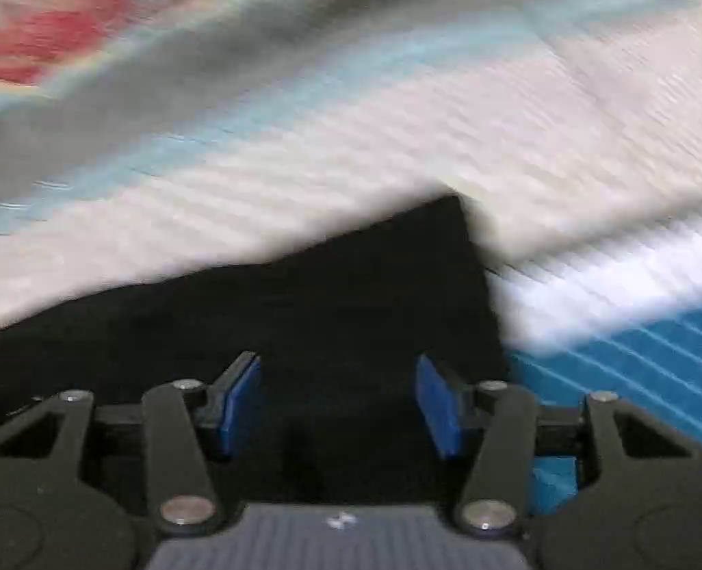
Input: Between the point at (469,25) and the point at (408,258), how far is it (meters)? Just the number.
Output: 0.380
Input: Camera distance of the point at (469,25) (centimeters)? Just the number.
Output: 49.7
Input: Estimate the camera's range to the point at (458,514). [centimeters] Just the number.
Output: 5.8
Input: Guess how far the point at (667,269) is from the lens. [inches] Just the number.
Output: 7.8
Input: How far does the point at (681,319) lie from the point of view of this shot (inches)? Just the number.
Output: 7.1
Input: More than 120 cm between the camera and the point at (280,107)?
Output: No.
